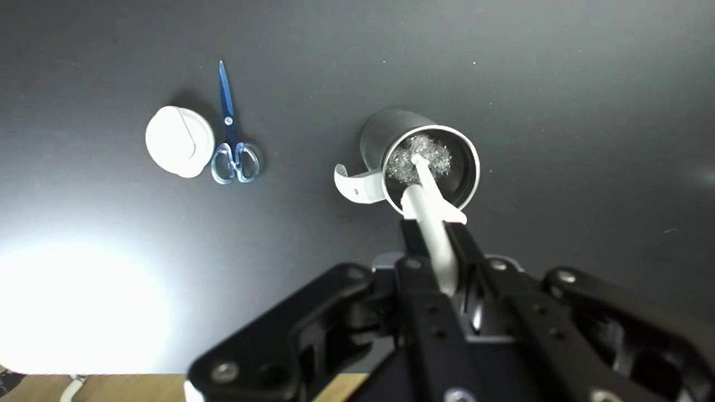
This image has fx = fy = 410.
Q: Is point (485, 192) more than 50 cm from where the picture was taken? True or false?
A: True
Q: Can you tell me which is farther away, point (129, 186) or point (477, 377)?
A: Point (129, 186)
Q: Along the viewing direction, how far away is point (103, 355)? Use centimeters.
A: 63.3 cm
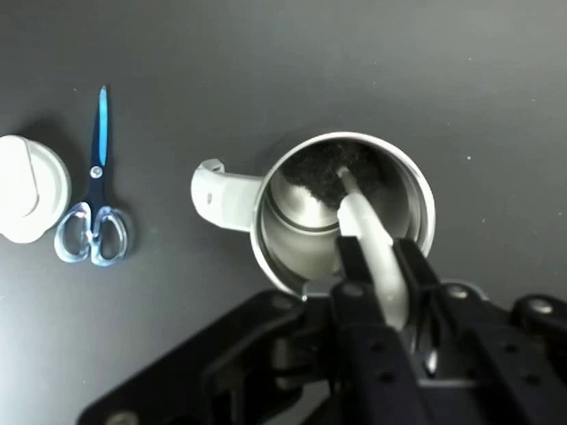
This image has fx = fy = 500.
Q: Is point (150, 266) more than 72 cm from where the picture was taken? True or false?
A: False
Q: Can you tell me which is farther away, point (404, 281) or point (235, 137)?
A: Point (235, 137)
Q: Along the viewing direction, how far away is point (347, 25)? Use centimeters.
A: 44.1 cm
